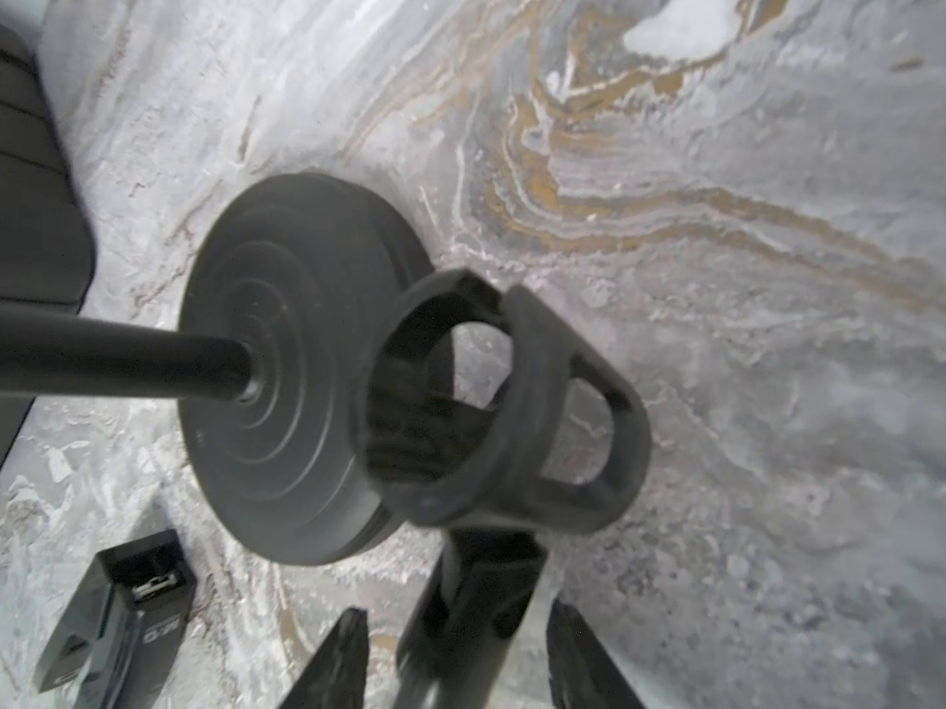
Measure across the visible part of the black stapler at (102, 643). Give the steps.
Real span ≈ 5.0 cm
Opposite edges: (59, 620), (166, 678)
Apparent span = √((166 - 59)² + (678 - 620)²) = 122 px
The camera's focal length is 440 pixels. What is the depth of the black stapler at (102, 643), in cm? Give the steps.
Distance = focal length · real span / apparent span = 440 · 5.0 / 122 = 18.0 cm
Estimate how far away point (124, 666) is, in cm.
17.6
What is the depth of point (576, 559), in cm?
10.2
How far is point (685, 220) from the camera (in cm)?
9.0
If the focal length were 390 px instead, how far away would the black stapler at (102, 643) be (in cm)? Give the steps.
Distance = focal length · real span / apparent span = 390 · 5.0 / 122 = 16.0 cm
